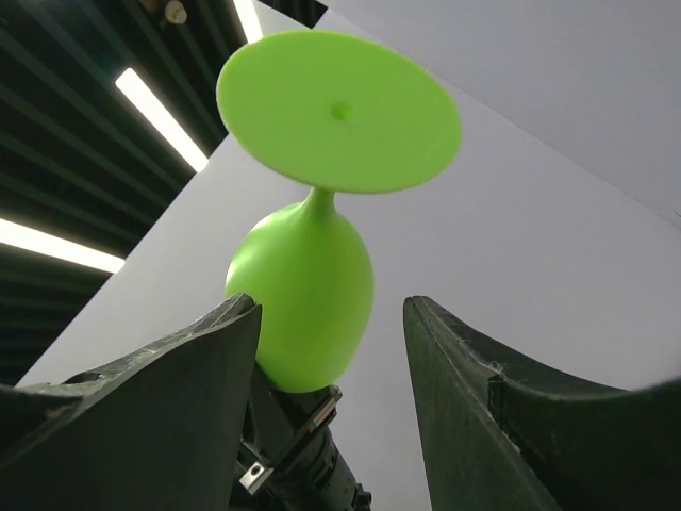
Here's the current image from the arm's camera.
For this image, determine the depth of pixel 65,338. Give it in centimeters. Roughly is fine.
75
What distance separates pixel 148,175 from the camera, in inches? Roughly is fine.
97
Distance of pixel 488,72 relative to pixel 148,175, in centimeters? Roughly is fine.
224
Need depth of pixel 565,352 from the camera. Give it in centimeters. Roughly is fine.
72
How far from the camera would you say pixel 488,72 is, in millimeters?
714
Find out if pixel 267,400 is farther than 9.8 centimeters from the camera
Yep
